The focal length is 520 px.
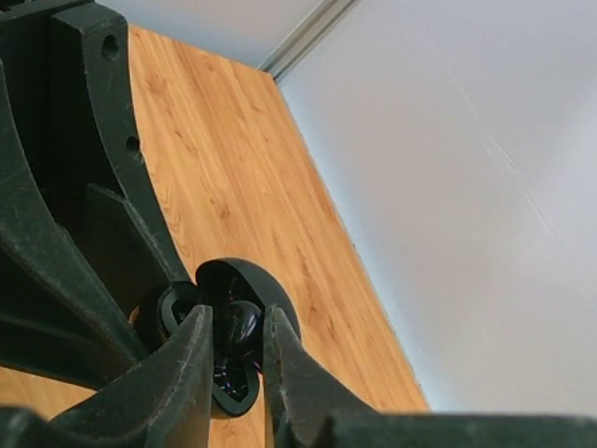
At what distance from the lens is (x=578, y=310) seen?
0.631 m

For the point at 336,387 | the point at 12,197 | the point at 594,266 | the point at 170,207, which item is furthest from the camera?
the point at 594,266

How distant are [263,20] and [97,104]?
2.387 feet

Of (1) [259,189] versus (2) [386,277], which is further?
(2) [386,277]

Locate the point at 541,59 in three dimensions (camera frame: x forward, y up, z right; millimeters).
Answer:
(667, 201, 296)

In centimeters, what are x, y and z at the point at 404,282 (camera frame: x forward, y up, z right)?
(76.9, -8.6, 15.4)

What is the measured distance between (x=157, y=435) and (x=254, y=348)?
0.310 feet

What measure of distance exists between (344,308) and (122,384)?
0.614 metres

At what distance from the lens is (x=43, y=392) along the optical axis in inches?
13.99

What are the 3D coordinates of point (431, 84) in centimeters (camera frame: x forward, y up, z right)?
(75.6, 19.5, 18.6)

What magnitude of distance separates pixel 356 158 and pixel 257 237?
26.5cm

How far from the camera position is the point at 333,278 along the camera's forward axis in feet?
2.319

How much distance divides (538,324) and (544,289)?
0.044 meters

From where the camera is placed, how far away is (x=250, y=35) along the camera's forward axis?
839 millimetres

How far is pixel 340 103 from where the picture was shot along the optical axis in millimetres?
848

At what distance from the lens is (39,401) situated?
35.0 centimetres

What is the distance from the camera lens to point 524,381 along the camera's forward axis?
0.664m

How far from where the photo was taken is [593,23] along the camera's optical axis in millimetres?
634

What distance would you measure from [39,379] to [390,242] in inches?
21.39

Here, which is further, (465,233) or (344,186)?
(344,186)

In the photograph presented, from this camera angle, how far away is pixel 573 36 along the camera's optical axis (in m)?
0.646

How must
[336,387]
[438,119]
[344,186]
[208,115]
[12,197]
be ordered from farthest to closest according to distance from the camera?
[344,186], [438,119], [208,115], [12,197], [336,387]

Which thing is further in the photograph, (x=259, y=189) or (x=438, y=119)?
(x=438, y=119)
